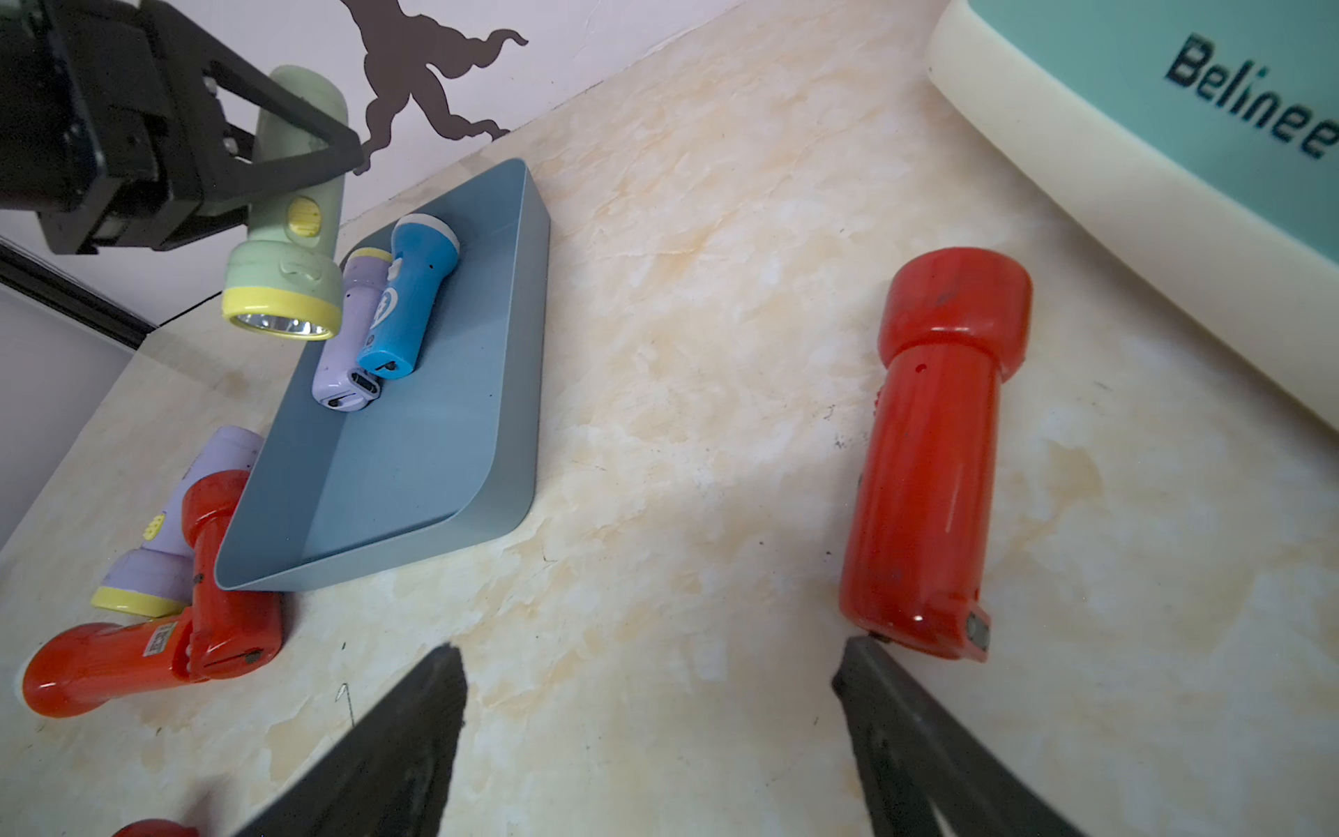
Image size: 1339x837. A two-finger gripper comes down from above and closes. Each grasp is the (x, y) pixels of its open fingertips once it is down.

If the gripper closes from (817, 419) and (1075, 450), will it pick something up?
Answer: Yes

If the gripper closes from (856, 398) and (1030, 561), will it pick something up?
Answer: Yes

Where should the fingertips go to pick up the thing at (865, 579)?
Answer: [[841, 448], [1030, 481]]

